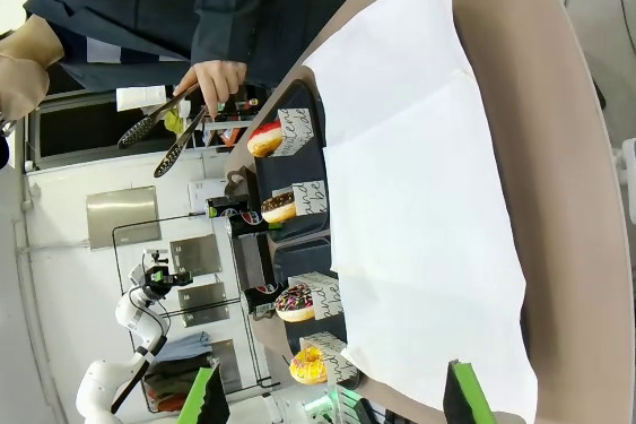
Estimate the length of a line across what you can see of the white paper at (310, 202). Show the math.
True size ~ 5.1 cm
Edge pixels: (308, 182), (312, 214)
Size in the image = sqrt((312 - 308)**2 + (214 - 182)**2) = 32 px
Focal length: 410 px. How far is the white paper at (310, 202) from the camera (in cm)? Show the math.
Distance = focal length * true size / size in the image = 410 * 5.1 / 32 = 65.3 cm
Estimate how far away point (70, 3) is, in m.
0.527
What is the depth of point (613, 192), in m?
0.239
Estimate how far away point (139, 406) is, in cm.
392.5
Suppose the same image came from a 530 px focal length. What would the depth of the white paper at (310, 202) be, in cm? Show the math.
Distance = focal length * true size / size in the image = 530 * 5.1 / 32 = 84.5 cm
